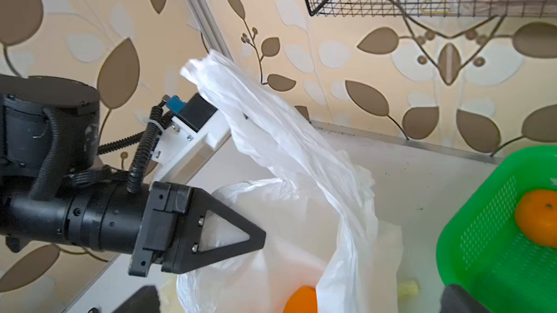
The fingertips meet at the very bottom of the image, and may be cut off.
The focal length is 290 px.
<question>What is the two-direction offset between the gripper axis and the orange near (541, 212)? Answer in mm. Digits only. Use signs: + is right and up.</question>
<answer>+331, -171</answer>
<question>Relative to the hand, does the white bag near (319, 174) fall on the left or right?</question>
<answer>right</answer>
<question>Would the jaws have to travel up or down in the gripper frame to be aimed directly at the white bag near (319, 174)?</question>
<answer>down</answer>
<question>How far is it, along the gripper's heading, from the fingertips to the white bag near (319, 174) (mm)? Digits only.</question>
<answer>120</answer>
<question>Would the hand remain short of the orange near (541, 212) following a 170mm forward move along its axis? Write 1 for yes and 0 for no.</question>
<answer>1</answer>
